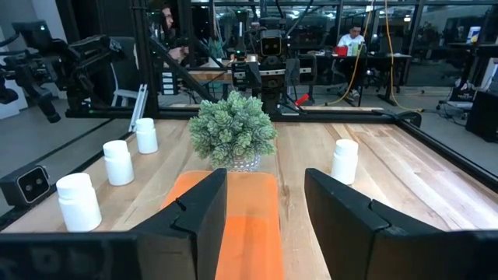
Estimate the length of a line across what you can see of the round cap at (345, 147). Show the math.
Physical size ≈ 3.6 cm
Opposite edges: (335, 147), (358, 147)
Size in pixels = 358 - 335 = 23 px
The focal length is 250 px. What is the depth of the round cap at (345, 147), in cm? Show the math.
Depth = focal length * physical size / size in pixels = 250 * 3.6 / 23 = 39.1 cm
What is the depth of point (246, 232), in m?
0.333
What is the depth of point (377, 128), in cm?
70.0
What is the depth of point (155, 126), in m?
0.722
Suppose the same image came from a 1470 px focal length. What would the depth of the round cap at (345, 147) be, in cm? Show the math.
Depth = focal length * physical size / size in pixels = 1470 * 3.6 / 23 = 230.1 cm
